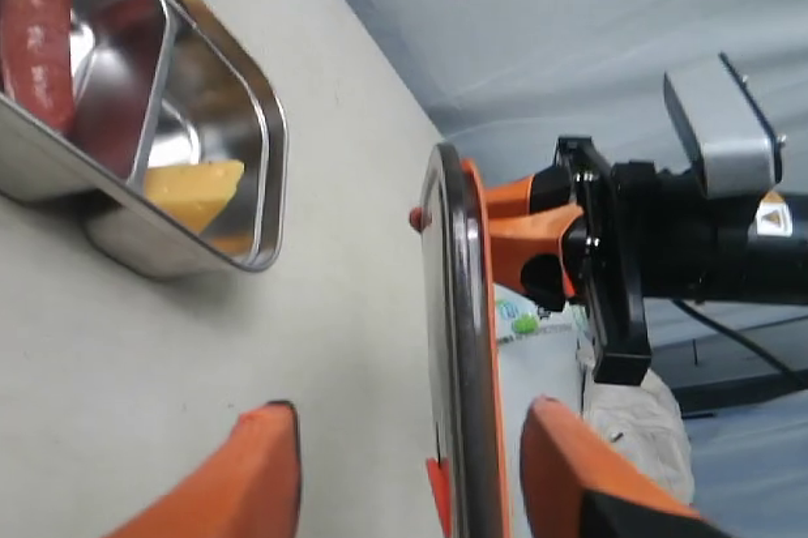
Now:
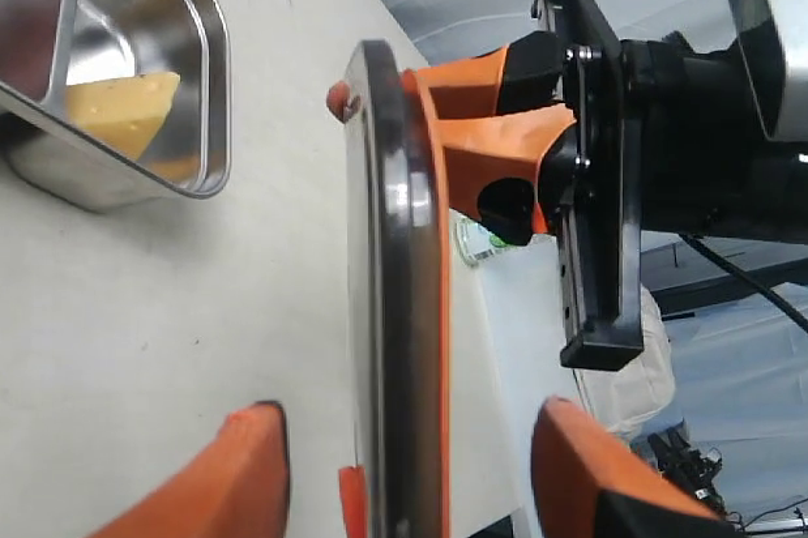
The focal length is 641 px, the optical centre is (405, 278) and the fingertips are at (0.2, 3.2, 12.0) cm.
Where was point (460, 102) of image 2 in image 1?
[502, 209]
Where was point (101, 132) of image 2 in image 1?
[172, 209]
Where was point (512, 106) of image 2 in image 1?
[538, 208]
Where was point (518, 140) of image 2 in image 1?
[544, 226]
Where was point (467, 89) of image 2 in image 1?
[507, 202]
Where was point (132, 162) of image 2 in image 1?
[196, 236]
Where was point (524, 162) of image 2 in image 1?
[549, 240]
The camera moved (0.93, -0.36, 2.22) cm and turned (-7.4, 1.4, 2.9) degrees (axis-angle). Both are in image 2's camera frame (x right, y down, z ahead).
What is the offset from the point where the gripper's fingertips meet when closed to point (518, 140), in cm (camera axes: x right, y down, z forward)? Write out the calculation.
Match in image 1: (544, 226)
Lens distortion: small
With the camera's turn undone = (544, 226) rotated by (7.4, -1.4, -2.9) degrees = (525, 135)
Parallax in x = 525 - 518 = 7 px, too small to triangulate
Depth ≈ 21.7 cm
Right of the camera = (x - centre x) × depth / focal length = (518 - 405) × 21.7 / 641 = 3.8 cm
Down from the camera = (y - centre y) × depth / focal length = (140 - 278) × 21.7 / 641 = -4.7 cm
Offset = (right, down, depth) - fingertips = (3.8, -4.7, 21.7) - (0.2, 3.2, 12.0) = (3.6, -7.9, 9.7) cm
Would closing now pinch that exact spot? no
